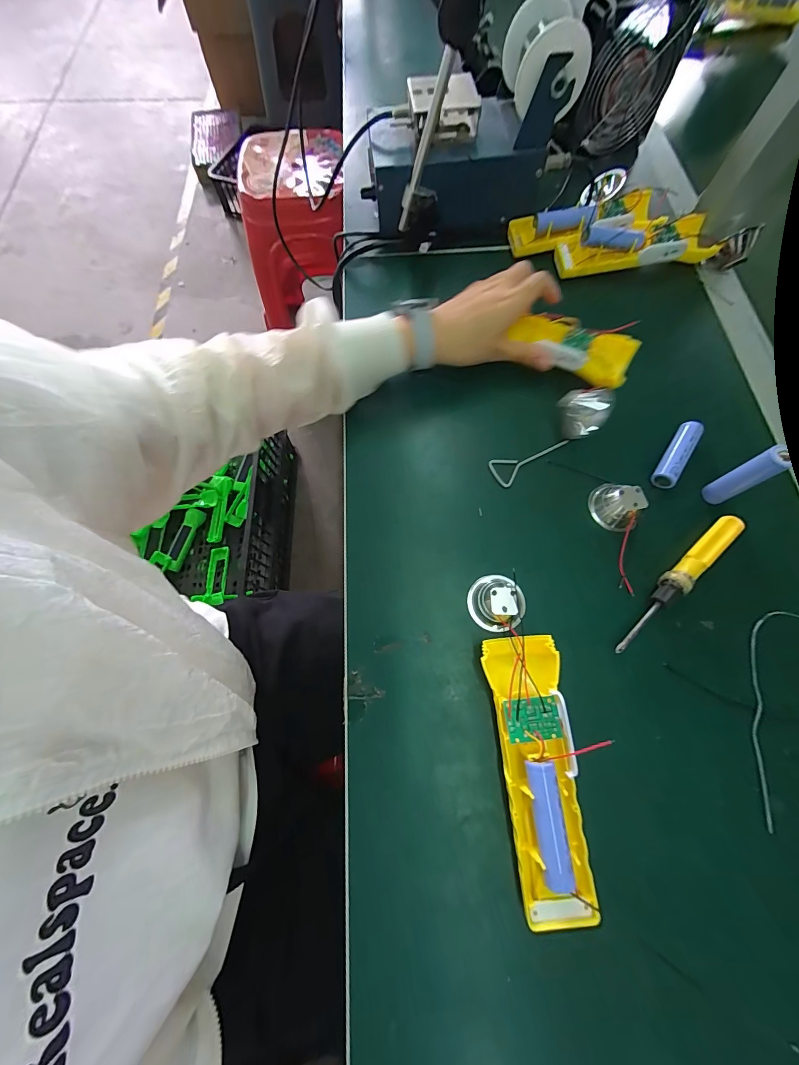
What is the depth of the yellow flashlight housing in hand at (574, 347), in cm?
34.1
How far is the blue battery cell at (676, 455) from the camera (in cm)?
31.7
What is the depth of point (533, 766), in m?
0.220
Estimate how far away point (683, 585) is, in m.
0.274
